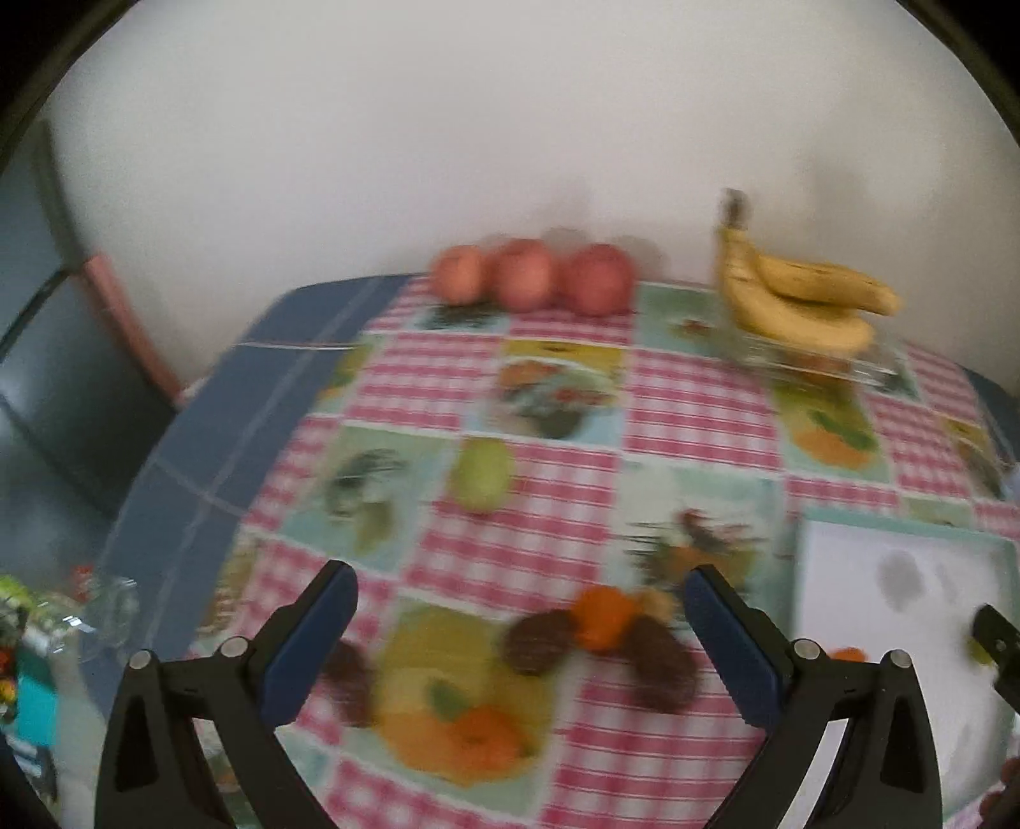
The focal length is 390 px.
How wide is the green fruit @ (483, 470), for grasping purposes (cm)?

Something like 4 centimeters.

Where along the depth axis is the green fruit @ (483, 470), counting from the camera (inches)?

It's roughly 9 inches from the lens.

